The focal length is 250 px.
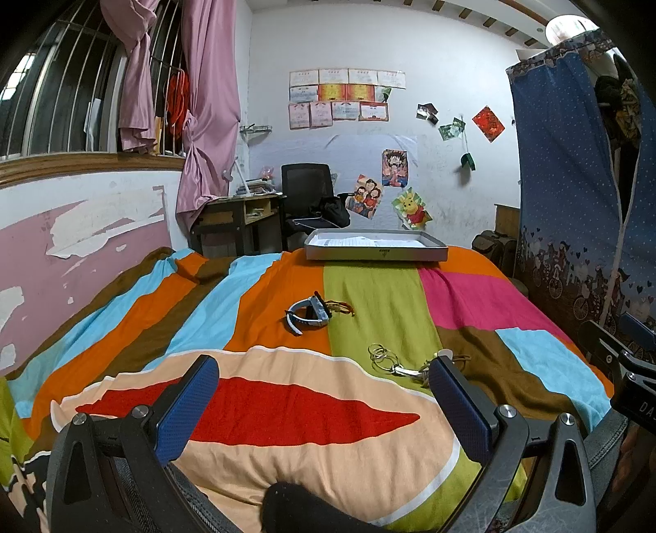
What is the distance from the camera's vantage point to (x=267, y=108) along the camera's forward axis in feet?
6.641

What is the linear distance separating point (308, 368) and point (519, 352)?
1.290 feet

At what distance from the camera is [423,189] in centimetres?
223.2

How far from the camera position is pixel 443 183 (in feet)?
7.170

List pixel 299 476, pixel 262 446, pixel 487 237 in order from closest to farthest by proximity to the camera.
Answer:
1. pixel 299 476
2. pixel 262 446
3. pixel 487 237

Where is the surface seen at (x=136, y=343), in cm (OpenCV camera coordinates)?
(-48.4, 14.8, 50.4)

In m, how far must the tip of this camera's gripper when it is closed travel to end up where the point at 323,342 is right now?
0.302

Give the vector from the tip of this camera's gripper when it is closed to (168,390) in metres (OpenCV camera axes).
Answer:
(-0.059, 0.005, -0.054)

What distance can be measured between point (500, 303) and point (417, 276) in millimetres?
219

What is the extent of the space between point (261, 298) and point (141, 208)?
0.887 metres

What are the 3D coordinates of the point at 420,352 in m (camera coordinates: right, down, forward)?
(0.169, 0.118, 0.416)

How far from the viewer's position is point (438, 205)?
7.446ft

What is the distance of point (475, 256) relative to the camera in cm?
66.8

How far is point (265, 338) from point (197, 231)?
114.7 centimetres

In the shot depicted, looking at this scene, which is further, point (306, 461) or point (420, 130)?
point (420, 130)

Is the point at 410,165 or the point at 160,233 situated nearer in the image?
the point at 160,233

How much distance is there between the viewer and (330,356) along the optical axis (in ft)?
1.280

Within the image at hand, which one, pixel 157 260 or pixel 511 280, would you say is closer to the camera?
pixel 157 260

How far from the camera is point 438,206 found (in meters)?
2.274

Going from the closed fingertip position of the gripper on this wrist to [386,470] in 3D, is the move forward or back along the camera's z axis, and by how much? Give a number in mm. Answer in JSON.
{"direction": "forward", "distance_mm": 79}

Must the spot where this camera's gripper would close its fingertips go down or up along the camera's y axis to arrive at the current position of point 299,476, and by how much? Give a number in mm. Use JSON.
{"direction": "down", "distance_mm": 165}

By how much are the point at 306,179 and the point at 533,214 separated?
1810 mm

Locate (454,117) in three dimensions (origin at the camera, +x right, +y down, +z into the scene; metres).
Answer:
(1.341, -1.737, 1.912)

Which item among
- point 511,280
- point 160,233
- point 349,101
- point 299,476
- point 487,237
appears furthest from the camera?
point 349,101

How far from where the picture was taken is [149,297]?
2.370ft

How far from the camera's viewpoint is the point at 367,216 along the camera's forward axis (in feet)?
7.794

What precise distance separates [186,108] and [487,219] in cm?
289.4
